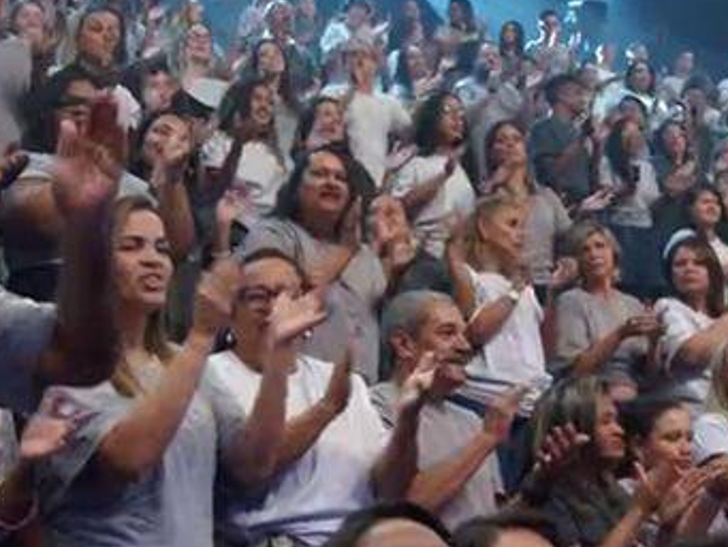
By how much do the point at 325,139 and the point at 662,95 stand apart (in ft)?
18.5

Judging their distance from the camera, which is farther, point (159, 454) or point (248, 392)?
point (248, 392)

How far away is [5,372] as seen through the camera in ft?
7.21

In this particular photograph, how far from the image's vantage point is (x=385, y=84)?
10.3 meters

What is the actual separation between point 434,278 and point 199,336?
2705 millimetres

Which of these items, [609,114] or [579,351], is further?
[609,114]

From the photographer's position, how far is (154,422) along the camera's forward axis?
299 centimetres

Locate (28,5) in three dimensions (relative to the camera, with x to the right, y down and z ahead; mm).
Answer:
(-1152, -921, 6318)

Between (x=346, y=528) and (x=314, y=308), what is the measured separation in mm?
1156

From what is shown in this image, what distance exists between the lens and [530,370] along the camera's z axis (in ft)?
18.2

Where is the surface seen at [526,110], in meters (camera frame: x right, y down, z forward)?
(0.84, -0.84, 9.39)

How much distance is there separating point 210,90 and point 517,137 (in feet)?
4.21

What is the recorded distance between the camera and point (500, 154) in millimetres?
7219

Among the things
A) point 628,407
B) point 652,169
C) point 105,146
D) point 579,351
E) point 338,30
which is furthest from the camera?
point 338,30

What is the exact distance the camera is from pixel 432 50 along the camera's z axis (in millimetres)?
10443

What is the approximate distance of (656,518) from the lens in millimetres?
4328

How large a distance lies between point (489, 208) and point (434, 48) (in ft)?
14.7

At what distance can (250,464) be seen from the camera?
3391mm

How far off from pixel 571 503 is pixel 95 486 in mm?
1480

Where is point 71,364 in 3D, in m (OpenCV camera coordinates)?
(-0.34, 0.11, 2.12)

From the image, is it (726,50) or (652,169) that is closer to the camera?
(652,169)

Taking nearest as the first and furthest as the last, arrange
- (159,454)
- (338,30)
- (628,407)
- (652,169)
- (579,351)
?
(159,454), (628,407), (579,351), (652,169), (338,30)

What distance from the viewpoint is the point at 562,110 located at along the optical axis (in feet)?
30.2
